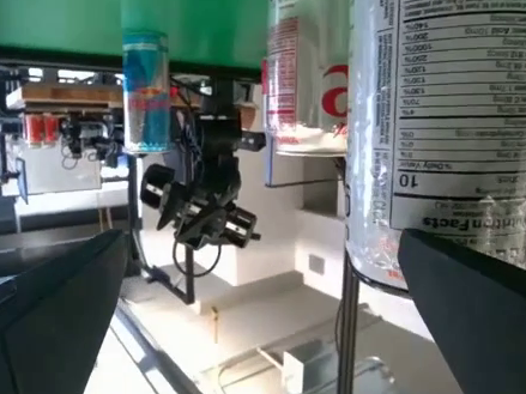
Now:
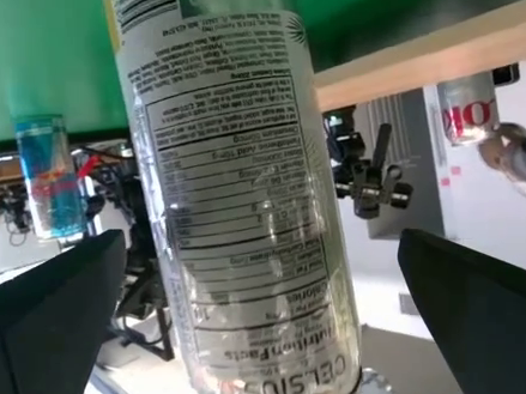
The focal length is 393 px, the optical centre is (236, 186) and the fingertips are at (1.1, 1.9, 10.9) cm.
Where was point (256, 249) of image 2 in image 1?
[484, 126]
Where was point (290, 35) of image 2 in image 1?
out of view
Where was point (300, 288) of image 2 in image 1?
[512, 172]
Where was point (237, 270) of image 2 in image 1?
[461, 142]
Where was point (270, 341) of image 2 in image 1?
[472, 214]
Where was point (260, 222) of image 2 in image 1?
[494, 101]
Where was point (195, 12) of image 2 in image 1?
out of view
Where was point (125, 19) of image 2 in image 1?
out of view
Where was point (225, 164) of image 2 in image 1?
[476, 40]
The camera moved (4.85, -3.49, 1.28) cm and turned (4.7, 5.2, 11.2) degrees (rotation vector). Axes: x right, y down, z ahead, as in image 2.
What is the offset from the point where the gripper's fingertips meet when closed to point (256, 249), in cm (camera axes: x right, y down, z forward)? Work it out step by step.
Same point in image 1: (484, 126)
Lens distortion: small
With the camera's turn undone = (484, 126) rotated by (-4.7, -5.2, -11.2) degrees = (422, 120)
Parallax in x = 422 − 256 = 166 px
Pixels from centre = 422 − 236 = 186 px
Depth = (focal length × move right − pixels from centre × move ahead) ÷ parallax = (393 × 4.85 − 186 × 1.28) ÷ 166 = (1906.05 − 238.08) ÷ 166 = 1667.97 ÷ 166 = 10.0 cm
Right of the camera = (x − centre x) × depth ÷ focal length = (256 − 236) × 10.0 ÷ 393 = 0.5 cm
Down from the camera = (y − centre y) × depth ÷ focal length = (249 − 186) × 10.0 ÷ 393 = 1.6 cm
Offset = (right, down, depth) − fingertips = (0.5, 1.6, 10.0) − (1.1, 1.9, 10.9) = (-0.6, -0.3, -0.9) cm
Would the fingertips close on that exact spot? yes
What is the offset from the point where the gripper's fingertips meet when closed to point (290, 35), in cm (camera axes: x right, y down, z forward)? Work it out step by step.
Same point in image 1: out of view, so can't triangulate
Depth by eye ≈ 10.7 cm
Right of the camera = (x − centre x) × depth ÷ focal length = (290 − 236) × 10.7 ÷ 393 = 1.5 cm
Down from the camera = (y − centre y) × depth ÷ focal length = (35 − 186) × 10.7 ÷ 393 = -4.1 cm
Offset = (right, down, depth) − fingertips = (1.5, -4.1, 10.7) − (1.1, 1.9, 10.9) = (0.4, -6.0, -0.2) cm
Would the fingertips close on that exact spot? no
